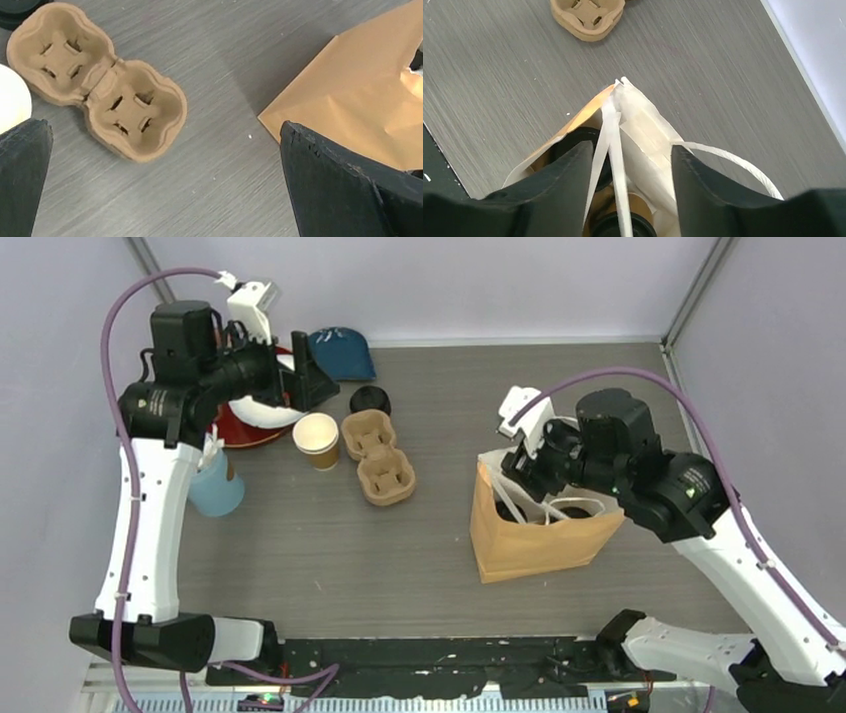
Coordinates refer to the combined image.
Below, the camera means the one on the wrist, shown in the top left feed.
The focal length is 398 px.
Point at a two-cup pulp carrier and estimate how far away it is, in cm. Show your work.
Location: (97, 82)
Edges: (21, 23), (173, 140)
Span in pixels = sqrt((173 - 21)^2 + (140 - 23)^2) = 192 px
Physical span: about 21.5 cm
Depth = focal length * physical span / span in pixels = 398 * 21.5 / 192 = 44.6 cm
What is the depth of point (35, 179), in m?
0.13
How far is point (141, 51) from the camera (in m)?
0.54
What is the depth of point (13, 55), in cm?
42.8
